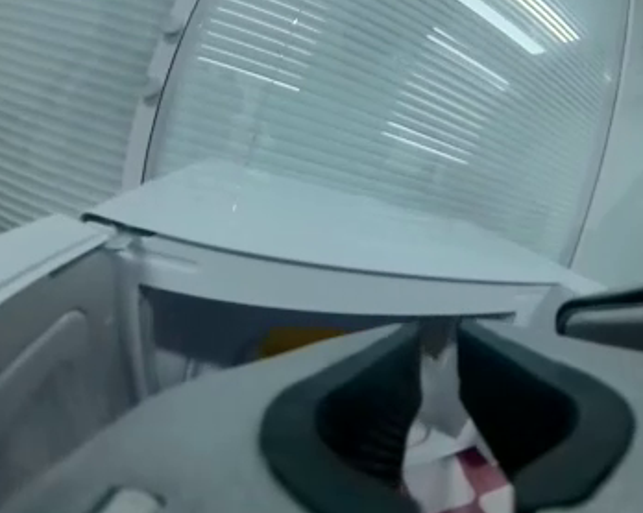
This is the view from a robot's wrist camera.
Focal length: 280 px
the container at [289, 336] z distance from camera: 0.435 m.
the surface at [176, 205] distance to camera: 0.199 m.
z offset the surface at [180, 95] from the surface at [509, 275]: 0.188 m.
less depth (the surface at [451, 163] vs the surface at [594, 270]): The surface at [451, 163].
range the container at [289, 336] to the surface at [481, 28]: 0.708 m.
